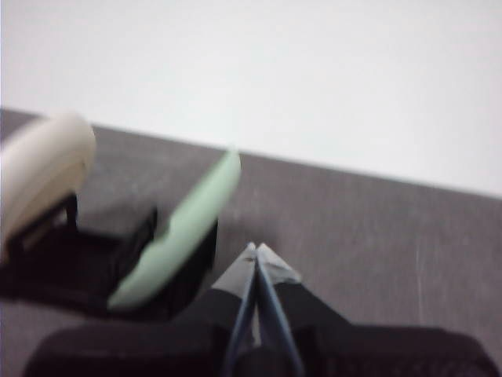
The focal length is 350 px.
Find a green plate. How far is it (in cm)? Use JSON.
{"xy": [176, 231], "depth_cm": 26.6}
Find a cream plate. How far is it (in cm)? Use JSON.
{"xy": [39, 176], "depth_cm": 31.7}
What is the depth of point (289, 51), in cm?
70.5
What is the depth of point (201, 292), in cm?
41.1
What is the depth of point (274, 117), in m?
0.768
